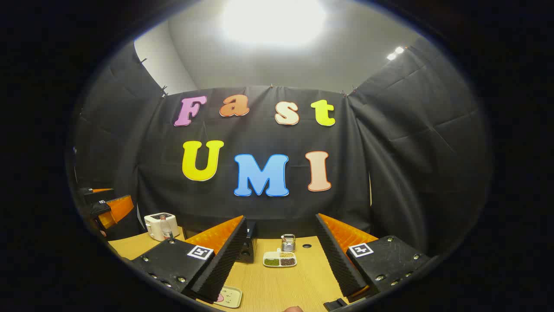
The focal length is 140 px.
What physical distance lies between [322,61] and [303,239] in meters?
2.408

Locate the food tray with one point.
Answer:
(229, 297)

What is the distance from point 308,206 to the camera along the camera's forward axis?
2.552 ft

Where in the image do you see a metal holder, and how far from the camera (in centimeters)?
[288,242], 58.3 centimeters

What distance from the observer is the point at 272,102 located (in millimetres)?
934

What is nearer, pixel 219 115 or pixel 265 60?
pixel 219 115

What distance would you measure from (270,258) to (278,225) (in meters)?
0.270

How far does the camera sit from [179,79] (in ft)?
4.808

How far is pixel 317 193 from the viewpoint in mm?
797

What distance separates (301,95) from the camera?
3.224ft

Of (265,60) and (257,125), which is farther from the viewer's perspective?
(265,60)

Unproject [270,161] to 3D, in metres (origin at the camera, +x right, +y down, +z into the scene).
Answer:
(-0.044, 0.016, 0.815)

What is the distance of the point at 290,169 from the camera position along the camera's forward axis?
2.679ft

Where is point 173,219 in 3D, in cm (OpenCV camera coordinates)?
(-61.1, 39.8, 56.2)

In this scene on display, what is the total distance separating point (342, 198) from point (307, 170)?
12.95 inches

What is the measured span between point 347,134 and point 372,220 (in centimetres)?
72.8

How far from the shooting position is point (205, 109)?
885 millimetres

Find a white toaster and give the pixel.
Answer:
(156, 227)

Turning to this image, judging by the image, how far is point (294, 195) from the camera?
78.6cm
